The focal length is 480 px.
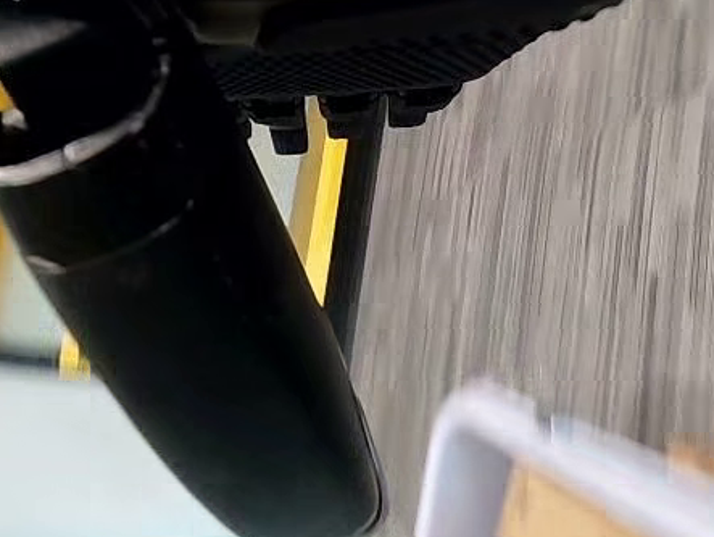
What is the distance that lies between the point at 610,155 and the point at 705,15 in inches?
9.15

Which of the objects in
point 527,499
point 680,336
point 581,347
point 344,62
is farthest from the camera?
point 581,347

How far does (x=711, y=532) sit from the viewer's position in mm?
234

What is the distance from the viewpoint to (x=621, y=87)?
3.002 feet

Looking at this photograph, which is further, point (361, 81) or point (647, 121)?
point (647, 121)

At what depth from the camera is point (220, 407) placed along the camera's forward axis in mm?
60

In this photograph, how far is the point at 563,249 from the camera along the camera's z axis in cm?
96.6

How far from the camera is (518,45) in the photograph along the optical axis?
0.06 metres

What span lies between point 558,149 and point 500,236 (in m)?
0.21

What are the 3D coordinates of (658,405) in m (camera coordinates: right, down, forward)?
(0.427, 0.197, 0.761)

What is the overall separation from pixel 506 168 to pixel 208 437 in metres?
1.17

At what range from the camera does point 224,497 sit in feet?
0.23

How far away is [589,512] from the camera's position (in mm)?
335

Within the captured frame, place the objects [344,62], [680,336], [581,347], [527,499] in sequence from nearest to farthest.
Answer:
[344,62] < [527,499] < [680,336] < [581,347]

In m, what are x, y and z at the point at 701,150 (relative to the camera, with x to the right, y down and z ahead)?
(0.493, -0.171, 0.772)

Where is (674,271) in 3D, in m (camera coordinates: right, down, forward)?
(0.458, 0.004, 0.778)

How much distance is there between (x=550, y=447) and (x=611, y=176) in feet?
2.33

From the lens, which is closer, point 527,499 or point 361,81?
point 361,81

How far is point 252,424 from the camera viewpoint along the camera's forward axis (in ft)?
0.21

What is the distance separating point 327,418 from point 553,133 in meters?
1.09

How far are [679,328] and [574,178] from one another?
338 millimetres

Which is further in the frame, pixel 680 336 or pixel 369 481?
pixel 680 336

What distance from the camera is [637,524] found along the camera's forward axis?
1.002 ft
